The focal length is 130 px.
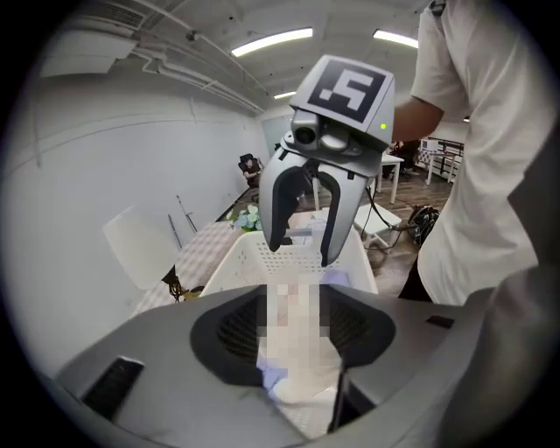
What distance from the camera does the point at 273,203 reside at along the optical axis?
12.5cm

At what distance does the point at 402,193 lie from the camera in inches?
80.80

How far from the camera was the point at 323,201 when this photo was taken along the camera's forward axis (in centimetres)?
243.5

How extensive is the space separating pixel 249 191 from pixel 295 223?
3415 millimetres

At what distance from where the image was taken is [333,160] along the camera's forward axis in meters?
0.11

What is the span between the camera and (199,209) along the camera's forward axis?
6.711 feet

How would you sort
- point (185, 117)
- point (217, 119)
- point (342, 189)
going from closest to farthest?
point (342, 189)
point (185, 117)
point (217, 119)

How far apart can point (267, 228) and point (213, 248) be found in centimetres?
64.1

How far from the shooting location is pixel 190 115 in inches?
65.60

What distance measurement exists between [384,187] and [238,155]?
3681 mm

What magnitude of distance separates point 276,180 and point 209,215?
2650 millimetres

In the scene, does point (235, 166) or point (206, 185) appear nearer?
point (206, 185)

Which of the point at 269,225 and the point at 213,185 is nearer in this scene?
the point at 269,225

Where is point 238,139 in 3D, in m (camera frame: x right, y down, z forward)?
(-1.450, -2.292, 3.260)

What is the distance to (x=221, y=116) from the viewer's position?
98.30 inches

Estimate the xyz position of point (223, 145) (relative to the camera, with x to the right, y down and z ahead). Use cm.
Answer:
(-155.1, -175.6, 266.8)

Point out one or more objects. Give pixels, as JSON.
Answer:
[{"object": "white cloth", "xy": [293, 346]}]

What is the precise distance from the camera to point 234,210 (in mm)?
2875
